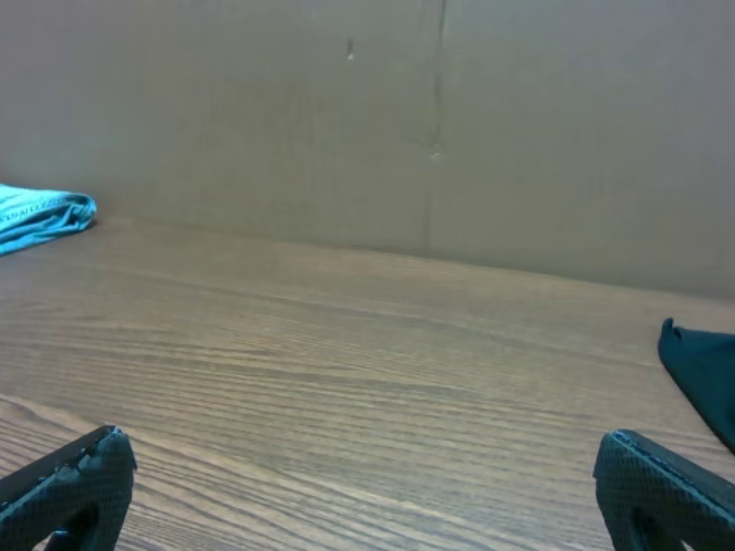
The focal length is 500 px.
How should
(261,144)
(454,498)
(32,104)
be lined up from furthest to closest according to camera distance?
(32,104)
(261,144)
(454,498)

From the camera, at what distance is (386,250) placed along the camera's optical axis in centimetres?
66.1

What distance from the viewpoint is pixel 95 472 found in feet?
0.273

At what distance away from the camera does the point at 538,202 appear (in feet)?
1.910

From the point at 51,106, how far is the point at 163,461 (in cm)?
60.3

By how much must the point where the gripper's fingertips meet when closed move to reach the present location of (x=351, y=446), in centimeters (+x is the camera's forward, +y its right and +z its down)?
(25.1, -1.0, 8.4)

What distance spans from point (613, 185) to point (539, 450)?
338 mm

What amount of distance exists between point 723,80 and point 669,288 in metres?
0.231

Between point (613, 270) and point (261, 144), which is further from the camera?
point (261, 144)

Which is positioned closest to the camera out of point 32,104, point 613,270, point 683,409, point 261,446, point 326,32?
point 261,446

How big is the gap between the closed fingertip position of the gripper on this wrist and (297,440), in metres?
0.272

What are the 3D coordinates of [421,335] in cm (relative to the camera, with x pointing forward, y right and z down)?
(47.6, 5.2, 5.8)

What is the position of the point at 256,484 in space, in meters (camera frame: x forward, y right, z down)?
(0.313, -0.070, 0.132)

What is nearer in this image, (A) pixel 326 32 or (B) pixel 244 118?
(A) pixel 326 32

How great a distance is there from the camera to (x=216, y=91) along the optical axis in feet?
2.020

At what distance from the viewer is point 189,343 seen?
1.482 feet

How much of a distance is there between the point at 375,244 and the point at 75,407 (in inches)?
15.64

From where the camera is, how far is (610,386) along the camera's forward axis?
0.414m

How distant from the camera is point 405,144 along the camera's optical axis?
0.589m

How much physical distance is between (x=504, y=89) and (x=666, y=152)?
18.2cm

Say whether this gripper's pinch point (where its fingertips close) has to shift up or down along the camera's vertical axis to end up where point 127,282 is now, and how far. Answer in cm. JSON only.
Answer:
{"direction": "up", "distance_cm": 2.7}

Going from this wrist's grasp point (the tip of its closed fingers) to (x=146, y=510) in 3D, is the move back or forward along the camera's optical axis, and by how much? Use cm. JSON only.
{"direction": "forward", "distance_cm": 19.8}

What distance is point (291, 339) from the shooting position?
465 millimetres

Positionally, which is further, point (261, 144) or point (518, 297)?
point (261, 144)

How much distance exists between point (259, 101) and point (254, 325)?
0.291 meters

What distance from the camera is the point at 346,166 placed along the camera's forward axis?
0.619 meters

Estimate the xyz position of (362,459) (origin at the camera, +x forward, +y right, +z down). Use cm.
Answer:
(33.4, -0.4, 12.4)
